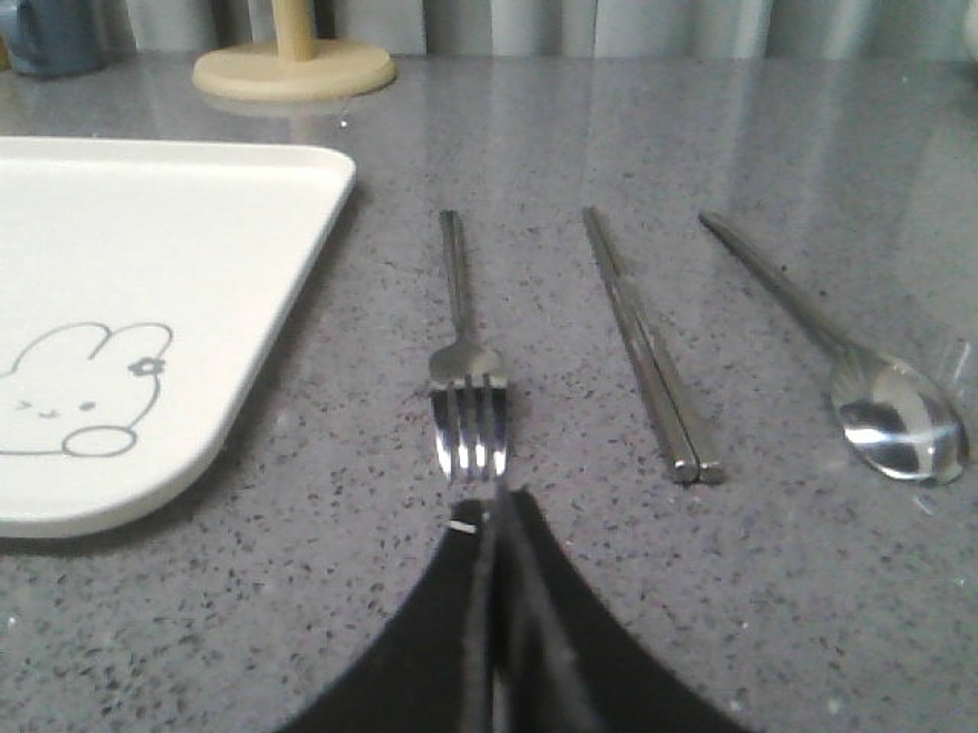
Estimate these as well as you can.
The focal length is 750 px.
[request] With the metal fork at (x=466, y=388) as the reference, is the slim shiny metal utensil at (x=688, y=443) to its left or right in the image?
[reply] right
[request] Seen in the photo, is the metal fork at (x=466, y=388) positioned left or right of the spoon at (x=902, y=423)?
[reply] left
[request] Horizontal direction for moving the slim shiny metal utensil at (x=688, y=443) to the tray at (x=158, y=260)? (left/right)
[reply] left
